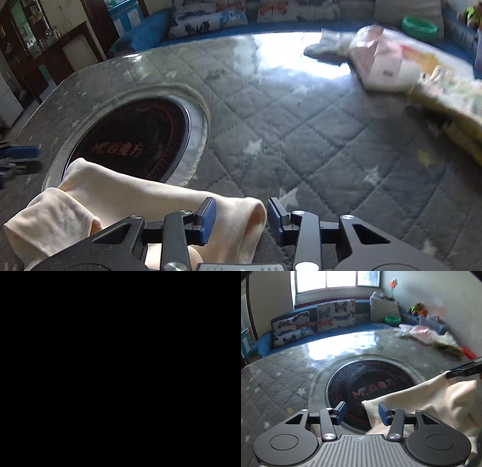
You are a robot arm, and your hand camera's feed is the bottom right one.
<question>How far does the camera sit from the round black hob at pixel (370, 382)?</question>
<answer>28.2 centimetres.</answer>
<question>How far does the camera sit from the grey quilted table at pixel (278, 379)?</question>
<answer>27.8 centimetres.</answer>
<question>How far does the camera sit from the green bowl at pixel (392, 320)?</question>
<answer>155.2 centimetres.</answer>
<question>How far does the camera sit from point (426, 320)?</question>
<answer>130.7 centimetres.</answer>
<question>How far does the camera sit from point (407, 300)?</question>
<answer>169.8 centimetres.</answer>
